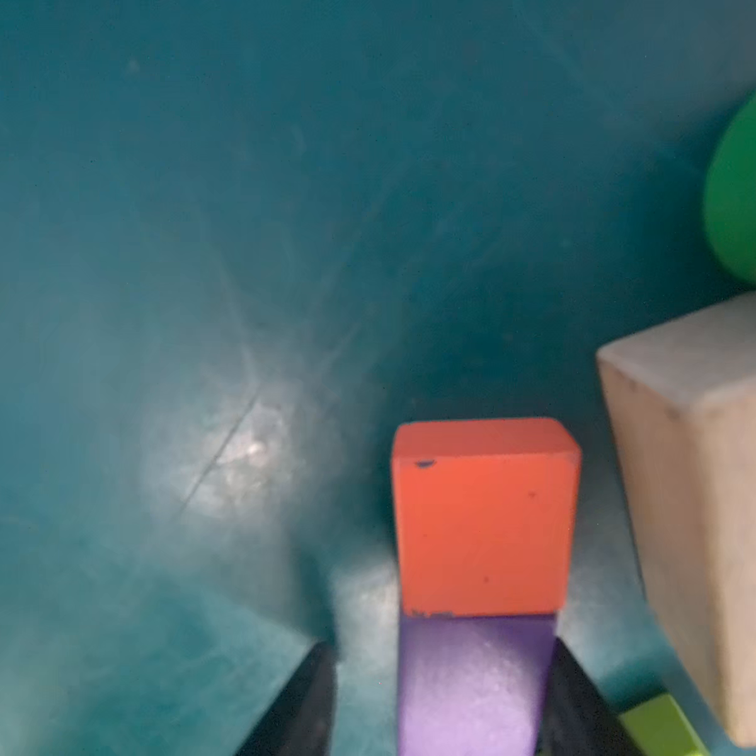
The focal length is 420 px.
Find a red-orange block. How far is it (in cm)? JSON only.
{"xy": [482, 476], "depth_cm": 6.7}
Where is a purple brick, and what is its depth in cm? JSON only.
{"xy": [473, 663], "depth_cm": 7.8}
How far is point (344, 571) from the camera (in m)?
0.09
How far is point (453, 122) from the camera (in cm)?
6.3
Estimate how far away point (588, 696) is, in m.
0.07
